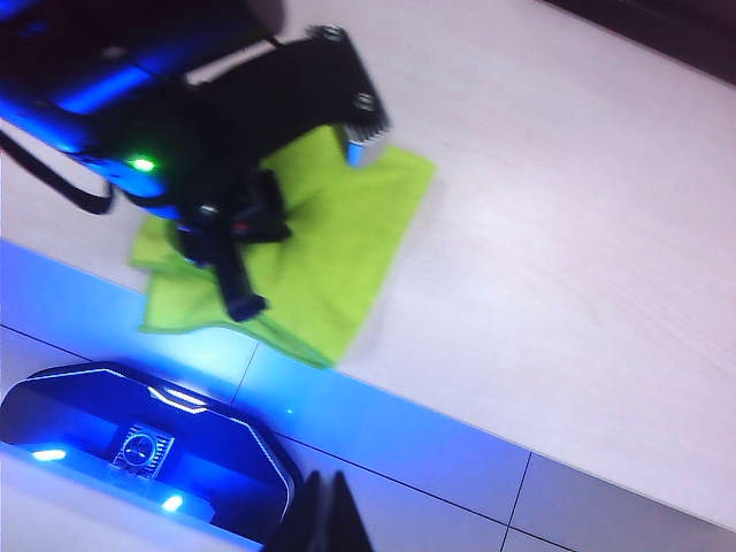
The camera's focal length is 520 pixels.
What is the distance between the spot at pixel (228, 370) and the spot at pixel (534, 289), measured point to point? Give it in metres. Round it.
Roughly 0.78 m.
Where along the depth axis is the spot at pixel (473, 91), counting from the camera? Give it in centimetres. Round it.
I'd estimate 39 cm.
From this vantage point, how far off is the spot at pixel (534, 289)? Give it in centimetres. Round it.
Roughly 37 cm.
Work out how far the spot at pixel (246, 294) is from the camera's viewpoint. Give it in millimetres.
237 mm from the camera.
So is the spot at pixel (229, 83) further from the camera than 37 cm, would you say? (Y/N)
N
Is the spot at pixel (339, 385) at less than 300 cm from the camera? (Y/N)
Y
